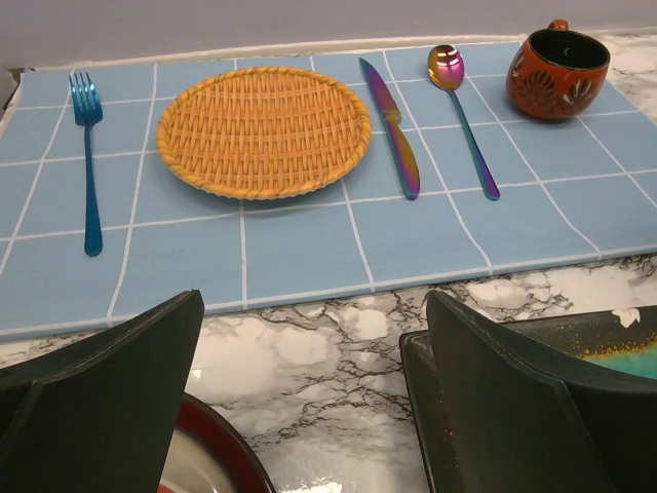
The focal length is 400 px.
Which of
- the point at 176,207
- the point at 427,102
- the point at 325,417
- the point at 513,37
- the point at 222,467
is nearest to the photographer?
the point at 222,467

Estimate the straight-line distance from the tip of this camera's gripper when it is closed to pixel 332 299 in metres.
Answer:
0.116

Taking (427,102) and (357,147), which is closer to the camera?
(357,147)

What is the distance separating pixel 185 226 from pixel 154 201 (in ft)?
0.126

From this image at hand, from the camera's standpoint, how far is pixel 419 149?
355 millimetres

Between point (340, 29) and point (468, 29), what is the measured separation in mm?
162

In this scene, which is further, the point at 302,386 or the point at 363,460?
the point at 302,386

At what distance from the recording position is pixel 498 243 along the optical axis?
0.290 metres

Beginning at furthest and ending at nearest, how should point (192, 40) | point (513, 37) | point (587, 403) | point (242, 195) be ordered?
point (513, 37) → point (192, 40) → point (242, 195) → point (587, 403)

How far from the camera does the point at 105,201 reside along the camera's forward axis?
1.014 feet

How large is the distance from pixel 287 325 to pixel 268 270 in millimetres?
42

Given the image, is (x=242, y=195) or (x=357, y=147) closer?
(x=242, y=195)

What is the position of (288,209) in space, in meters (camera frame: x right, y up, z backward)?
(-0.032, 0.032, -0.308)

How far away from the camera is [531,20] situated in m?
0.498

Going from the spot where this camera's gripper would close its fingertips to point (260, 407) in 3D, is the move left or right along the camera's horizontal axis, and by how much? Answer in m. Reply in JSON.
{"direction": "left", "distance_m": 0.033}

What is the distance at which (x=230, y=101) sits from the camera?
14.57 inches

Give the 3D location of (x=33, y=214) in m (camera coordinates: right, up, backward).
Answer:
(-0.225, 0.028, -0.300)

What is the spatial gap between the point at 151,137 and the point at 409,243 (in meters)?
0.247

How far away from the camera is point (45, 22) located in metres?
0.423

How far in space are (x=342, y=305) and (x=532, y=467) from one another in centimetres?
19.0

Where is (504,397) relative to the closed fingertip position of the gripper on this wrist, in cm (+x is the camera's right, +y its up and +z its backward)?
(4.3, -1.2, 6.5)

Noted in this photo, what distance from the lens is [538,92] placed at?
14.06 inches

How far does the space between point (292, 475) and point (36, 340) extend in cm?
17.5

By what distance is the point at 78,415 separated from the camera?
78mm

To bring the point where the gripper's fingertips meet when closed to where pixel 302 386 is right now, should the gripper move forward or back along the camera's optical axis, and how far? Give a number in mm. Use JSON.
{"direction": "forward", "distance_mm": 80}

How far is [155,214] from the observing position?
30.3 centimetres

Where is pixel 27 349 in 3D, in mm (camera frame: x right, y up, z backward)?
(-183, -59, -239)
